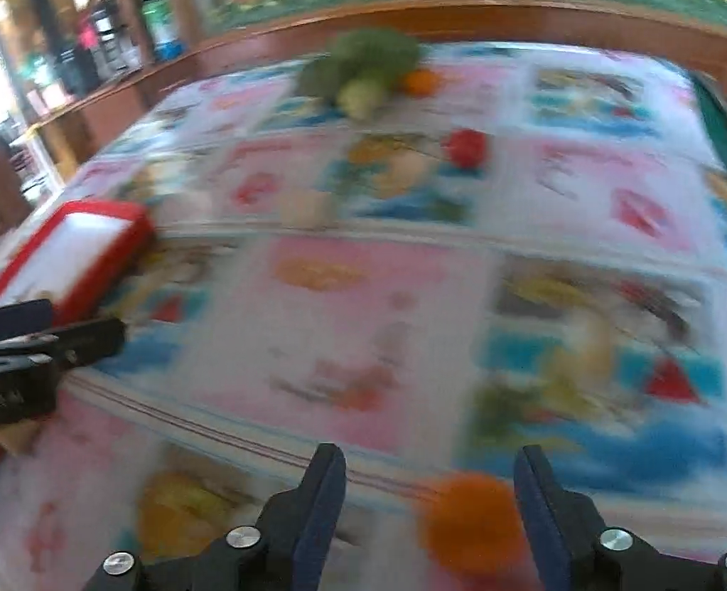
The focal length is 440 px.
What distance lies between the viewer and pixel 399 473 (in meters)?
0.163

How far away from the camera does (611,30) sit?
2.802ft

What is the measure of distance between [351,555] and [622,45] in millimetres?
1257

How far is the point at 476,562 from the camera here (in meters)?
0.117

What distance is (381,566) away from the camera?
13.9 cm

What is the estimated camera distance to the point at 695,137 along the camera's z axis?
293 millimetres

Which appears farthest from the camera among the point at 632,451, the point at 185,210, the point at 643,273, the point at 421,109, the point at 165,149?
the point at 165,149

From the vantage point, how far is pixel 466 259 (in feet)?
0.776

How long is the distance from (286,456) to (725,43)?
132.3cm

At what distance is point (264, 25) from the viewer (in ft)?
3.934

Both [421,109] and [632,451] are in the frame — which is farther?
[421,109]

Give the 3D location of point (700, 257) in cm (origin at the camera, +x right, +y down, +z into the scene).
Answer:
(19.6, -2.8, 20.1)

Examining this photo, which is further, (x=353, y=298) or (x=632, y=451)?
(x=353, y=298)

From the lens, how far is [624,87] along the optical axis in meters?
0.349

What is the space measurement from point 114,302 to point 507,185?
29.3 centimetres

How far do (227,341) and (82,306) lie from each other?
0.138 metres

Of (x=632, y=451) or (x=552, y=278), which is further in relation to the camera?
(x=552, y=278)

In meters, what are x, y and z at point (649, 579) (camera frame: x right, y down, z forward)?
(0.047, 0.048, 0.050)

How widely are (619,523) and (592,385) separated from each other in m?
0.063

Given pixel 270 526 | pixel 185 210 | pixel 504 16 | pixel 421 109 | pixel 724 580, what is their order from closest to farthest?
1. pixel 724 580
2. pixel 270 526
3. pixel 185 210
4. pixel 421 109
5. pixel 504 16

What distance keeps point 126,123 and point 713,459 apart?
6.059 ft

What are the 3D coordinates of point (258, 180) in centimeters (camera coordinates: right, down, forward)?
(-9.0, -9.7, 35.4)

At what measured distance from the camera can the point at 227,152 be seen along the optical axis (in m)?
0.418
